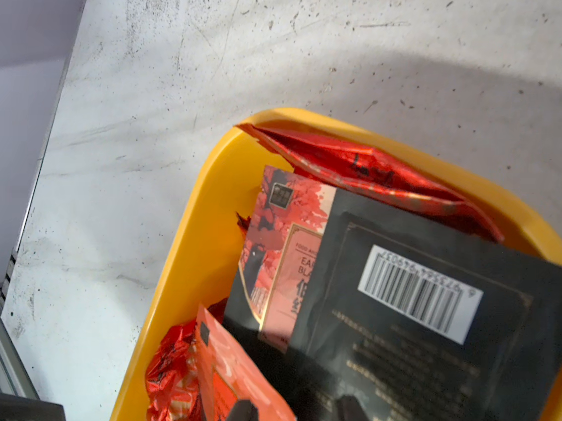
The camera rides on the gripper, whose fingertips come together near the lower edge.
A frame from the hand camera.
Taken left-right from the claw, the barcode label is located 4.1 centimeters to the right.
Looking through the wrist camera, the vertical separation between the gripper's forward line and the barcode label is 2.2 centimeters up.
